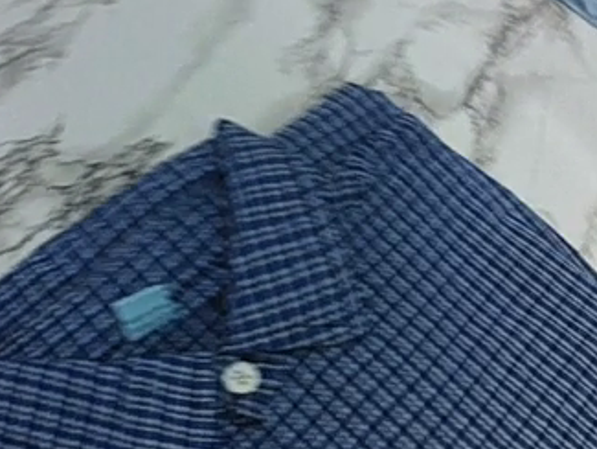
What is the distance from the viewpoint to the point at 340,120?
29.4cm

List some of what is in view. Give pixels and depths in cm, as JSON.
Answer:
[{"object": "check shirt", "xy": [322, 392], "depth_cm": 22.4}]

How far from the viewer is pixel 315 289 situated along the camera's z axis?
0.229 meters

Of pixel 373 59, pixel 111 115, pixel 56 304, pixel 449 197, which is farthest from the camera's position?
pixel 373 59

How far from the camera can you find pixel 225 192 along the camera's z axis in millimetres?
253

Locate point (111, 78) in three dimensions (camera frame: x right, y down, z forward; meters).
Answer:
(-0.097, -0.075, 0.305)

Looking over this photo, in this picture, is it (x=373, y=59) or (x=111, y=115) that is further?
(x=373, y=59)

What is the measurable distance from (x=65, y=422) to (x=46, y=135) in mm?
148

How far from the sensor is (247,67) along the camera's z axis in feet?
1.054

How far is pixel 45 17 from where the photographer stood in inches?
12.39

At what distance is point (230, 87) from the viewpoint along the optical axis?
1.030 ft

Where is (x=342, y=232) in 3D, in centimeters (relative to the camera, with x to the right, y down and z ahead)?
(1.8, 0.3, 25.6)

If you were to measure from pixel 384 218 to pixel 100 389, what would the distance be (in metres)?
0.136

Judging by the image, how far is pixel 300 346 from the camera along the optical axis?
22.7cm

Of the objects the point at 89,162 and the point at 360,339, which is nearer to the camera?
the point at 360,339

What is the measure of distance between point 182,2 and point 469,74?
0.561 ft

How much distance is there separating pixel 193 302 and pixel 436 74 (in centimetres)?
19.7

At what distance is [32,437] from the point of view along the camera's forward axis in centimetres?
19.5
